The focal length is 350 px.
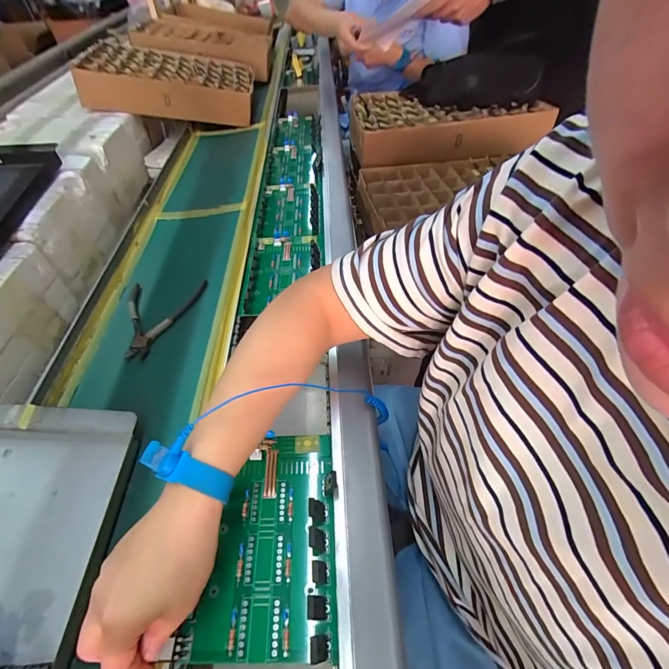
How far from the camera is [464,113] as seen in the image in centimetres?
80.1

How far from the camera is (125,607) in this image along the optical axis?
0.656 ft

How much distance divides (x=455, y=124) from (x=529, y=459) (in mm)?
719

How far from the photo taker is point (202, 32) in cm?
113.4

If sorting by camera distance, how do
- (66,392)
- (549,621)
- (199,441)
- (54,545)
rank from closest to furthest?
(549,621)
(199,441)
(54,545)
(66,392)

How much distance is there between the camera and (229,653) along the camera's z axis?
25.1 centimetres

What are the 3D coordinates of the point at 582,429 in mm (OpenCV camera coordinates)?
(138, 54, 203)

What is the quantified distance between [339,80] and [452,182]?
0.982 meters

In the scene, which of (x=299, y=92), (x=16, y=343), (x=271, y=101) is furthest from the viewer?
(x=299, y=92)

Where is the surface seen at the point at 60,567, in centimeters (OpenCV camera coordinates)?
(-23.3, 19.8, 27.7)

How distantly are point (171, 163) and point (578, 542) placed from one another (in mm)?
968

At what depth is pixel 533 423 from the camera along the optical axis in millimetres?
222

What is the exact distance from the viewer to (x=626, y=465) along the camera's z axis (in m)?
0.182

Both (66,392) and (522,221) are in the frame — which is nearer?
(522,221)

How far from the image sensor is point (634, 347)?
8.9 cm

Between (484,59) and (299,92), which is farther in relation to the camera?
(299,92)

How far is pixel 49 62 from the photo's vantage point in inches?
55.88

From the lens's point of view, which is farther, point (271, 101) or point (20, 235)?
point (271, 101)

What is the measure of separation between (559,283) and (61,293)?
0.669 m

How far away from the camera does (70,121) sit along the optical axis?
2.487 ft

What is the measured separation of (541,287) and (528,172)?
2.71 inches

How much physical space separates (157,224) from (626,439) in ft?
2.231

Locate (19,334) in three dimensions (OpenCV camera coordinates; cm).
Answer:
(-45.0, 0.2, 47.8)
